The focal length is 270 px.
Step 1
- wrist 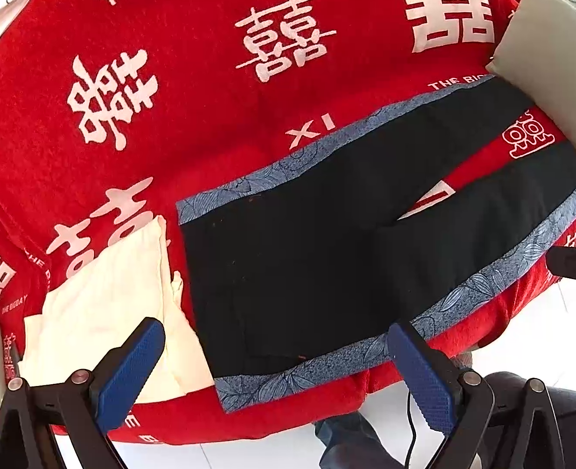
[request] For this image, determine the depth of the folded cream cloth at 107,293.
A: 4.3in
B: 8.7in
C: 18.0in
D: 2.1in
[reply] C
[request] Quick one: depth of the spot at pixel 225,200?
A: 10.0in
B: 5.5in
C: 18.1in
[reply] C
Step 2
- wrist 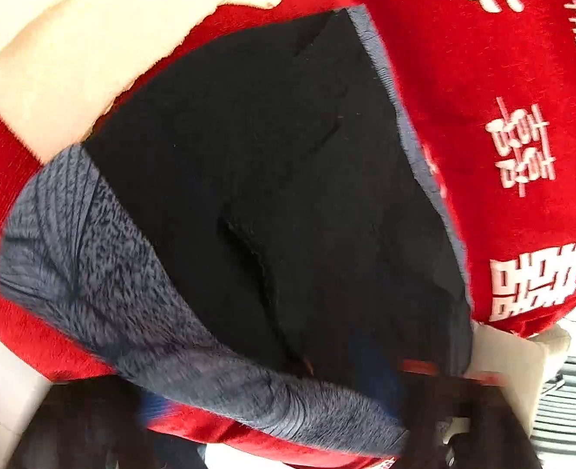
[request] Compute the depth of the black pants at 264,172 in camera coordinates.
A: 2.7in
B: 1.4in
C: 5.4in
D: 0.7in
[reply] C
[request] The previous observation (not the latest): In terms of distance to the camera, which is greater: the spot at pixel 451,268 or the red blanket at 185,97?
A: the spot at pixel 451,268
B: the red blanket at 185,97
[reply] B
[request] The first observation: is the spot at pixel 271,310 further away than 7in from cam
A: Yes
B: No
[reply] A
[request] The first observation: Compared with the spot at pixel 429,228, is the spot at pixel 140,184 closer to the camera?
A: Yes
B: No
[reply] B
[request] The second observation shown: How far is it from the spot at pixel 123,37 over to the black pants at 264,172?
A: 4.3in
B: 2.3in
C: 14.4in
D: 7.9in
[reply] A
